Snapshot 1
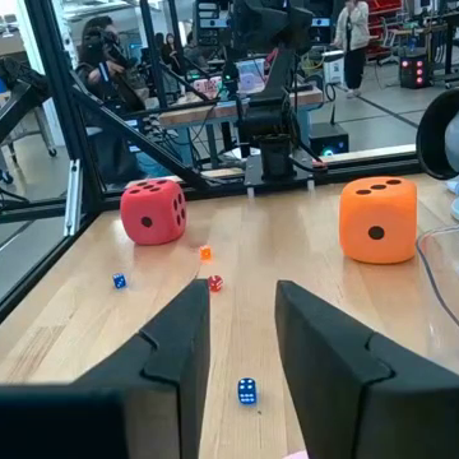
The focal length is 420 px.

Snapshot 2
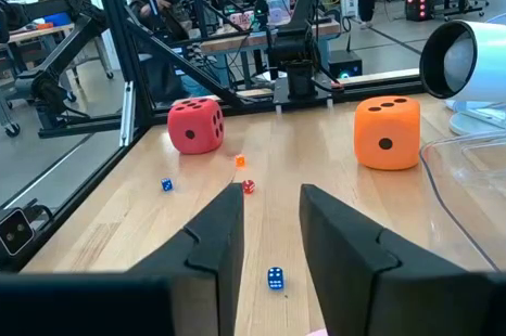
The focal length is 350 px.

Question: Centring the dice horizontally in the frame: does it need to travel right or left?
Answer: left

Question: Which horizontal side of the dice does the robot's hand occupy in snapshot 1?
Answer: left

